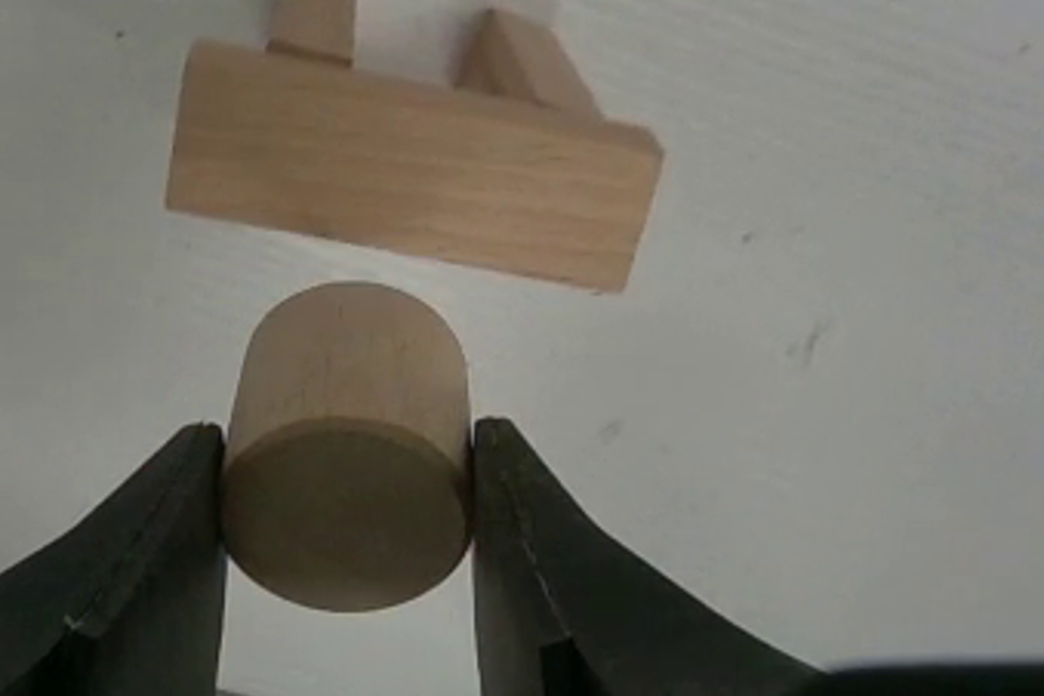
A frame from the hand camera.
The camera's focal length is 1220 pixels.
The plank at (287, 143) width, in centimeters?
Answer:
2.6 cm.
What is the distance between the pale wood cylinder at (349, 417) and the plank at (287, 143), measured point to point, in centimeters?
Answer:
6.3 cm.
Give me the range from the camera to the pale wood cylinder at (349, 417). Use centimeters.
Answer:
13.5 cm.
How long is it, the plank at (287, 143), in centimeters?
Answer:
7.5 cm.
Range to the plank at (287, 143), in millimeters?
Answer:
186 mm.
